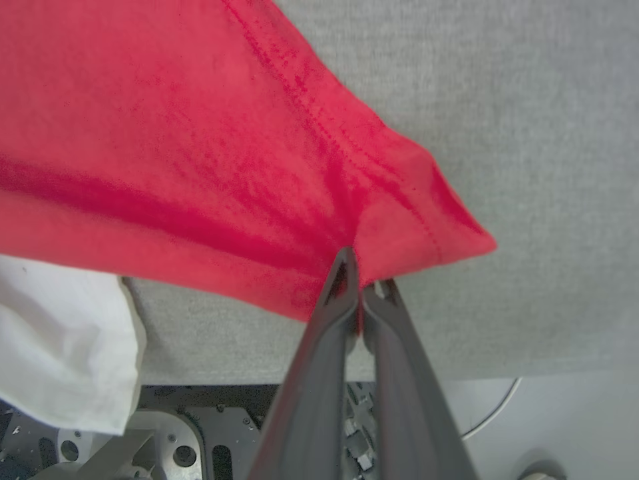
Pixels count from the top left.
Query: Estimate the camera's range to the point at (533, 267). Report lengths in cm. Tell me briefly.
Result: The estimated depth of the point at (533, 267) from the camera is 13.4cm.
Query: Let me know the depth of the point at (330, 103). Report lengths in cm. Tell me briefly.
Result: The z-distance from the camera to the point at (330, 103) is 12.0cm.
Query: Find the distance between the point at (536, 368) and the point at (168, 339). Report lengths in cm. Tell me briefly.
Result: The distance of the point at (536, 368) from the point at (168, 339) is about 18.0cm.
Query: Depth reading at the point at (498, 187), in cm? Tell me briefly.
Result: The camera sees the point at (498, 187) at a depth of 12.8cm.
Query: Is the point at (335, 220) more than 19cm from where the picture was taken? (Y/N)
Result: N.
Query: How far is it from the point at (330, 103) over to the point at (498, 187), in cm? Tell me briefly.
Result: The distance separating the point at (330, 103) and the point at (498, 187) is roughly 7.6cm.
